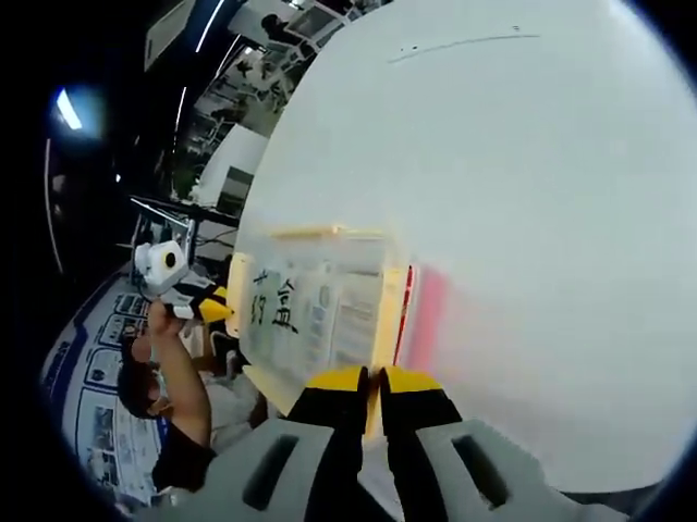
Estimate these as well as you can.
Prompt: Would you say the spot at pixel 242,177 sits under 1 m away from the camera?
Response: nope

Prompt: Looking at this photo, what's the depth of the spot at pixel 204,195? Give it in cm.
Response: 170.6 cm

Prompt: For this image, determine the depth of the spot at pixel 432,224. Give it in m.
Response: 0.218 m

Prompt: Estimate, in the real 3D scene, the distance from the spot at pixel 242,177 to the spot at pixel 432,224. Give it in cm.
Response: 209.4 cm

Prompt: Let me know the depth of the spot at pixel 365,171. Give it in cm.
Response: 29.0 cm

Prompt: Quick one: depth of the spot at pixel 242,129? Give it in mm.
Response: 1530 mm

